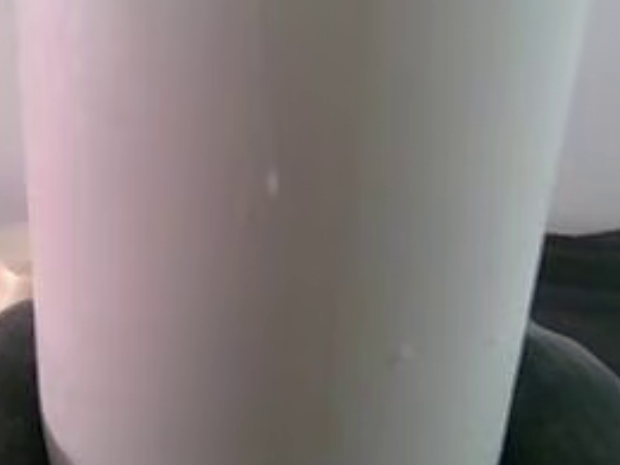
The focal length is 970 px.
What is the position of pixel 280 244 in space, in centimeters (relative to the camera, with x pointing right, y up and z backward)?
(-0.2, -0.1, -5.6)

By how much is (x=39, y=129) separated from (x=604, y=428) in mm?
43

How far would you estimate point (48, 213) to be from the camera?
61 mm

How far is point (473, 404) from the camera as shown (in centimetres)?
6.4

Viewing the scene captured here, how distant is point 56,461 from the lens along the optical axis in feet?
0.22

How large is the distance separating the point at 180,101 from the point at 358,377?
2.0 centimetres

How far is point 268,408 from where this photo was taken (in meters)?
0.06

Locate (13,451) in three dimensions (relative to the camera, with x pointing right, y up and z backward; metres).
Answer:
(-0.021, -0.015, -0.064)

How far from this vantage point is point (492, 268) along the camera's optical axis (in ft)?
0.20

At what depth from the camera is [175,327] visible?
57mm

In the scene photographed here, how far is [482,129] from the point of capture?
58 millimetres

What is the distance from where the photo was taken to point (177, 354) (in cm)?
5.8
